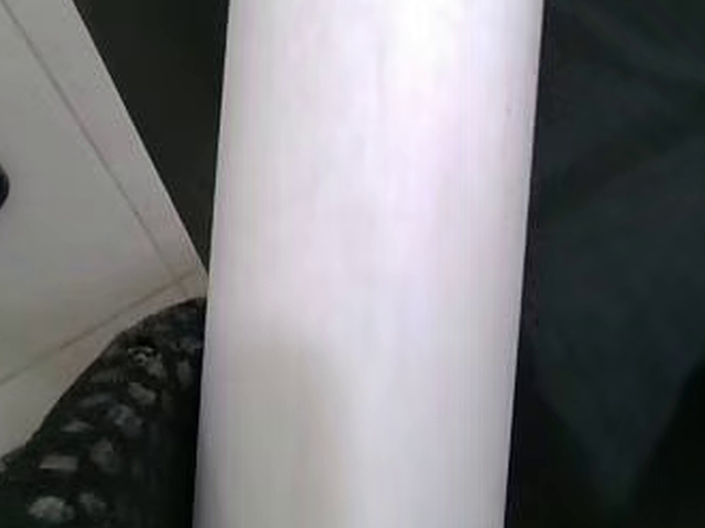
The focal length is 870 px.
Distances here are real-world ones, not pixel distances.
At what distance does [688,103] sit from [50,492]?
0.274 ft

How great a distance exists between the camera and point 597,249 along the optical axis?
104 mm

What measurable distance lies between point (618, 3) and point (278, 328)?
0.068 meters

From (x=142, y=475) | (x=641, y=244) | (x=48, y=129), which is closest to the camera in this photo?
(x=142, y=475)

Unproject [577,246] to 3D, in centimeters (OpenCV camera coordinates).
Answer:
(2.8, -0.2, 10.4)

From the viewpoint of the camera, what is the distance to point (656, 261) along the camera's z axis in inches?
4.04

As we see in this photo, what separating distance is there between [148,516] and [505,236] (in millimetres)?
41

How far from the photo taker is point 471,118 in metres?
0.080

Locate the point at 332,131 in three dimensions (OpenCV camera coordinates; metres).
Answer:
(-0.002, -0.012, 0.078)

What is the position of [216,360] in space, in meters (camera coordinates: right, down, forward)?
(-0.012, 0.009, 0.081)

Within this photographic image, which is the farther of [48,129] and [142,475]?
[48,129]

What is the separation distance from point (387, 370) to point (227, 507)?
1.9 centimetres

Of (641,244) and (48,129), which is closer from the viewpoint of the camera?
(641,244)

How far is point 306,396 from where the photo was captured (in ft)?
0.246

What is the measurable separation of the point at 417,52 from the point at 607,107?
0.130 feet

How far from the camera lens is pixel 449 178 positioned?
78 mm

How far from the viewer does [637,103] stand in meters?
0.107

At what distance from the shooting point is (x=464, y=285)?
79 mm

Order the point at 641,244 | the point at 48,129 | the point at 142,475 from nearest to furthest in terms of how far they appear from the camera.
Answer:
the point at 142,475 < the point at 641,244 < the point at 48,129

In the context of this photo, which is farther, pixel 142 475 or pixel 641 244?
pixel 641 244

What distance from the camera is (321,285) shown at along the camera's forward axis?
77 mm

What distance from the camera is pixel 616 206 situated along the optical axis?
0.344ft
